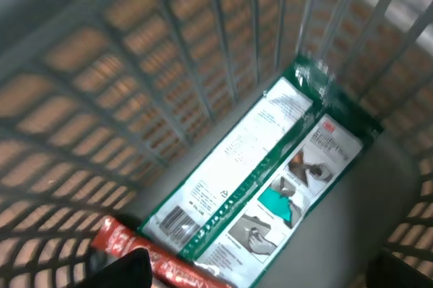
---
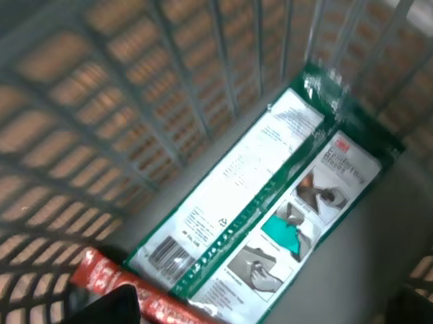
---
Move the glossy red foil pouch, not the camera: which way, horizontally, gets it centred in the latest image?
right
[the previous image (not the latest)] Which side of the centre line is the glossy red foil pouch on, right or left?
left
